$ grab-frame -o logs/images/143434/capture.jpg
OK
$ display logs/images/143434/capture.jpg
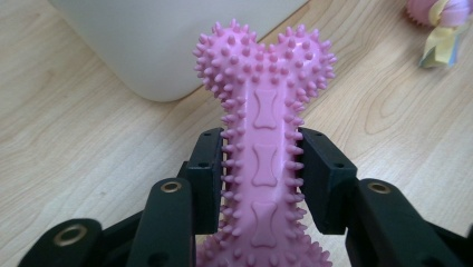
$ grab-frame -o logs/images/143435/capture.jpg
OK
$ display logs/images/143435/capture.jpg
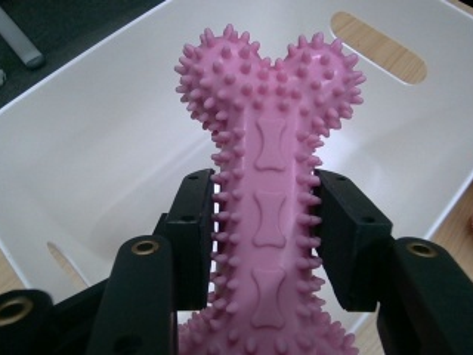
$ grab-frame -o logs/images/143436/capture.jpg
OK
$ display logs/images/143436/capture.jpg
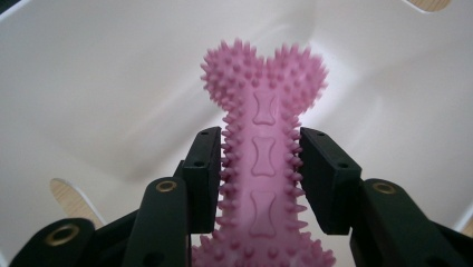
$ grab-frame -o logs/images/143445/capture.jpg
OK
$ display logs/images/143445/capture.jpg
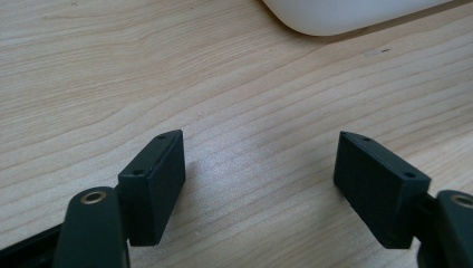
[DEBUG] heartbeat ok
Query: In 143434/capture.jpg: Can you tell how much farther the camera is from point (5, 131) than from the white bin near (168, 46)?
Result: 4.6 centimetres
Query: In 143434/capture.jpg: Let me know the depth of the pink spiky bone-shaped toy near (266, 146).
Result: 7.6 centimetres
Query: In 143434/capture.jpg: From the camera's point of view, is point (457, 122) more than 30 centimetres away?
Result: No
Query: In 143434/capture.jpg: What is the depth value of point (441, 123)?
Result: 20.1 centimetres
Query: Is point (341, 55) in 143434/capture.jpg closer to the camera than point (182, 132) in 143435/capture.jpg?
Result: Yes
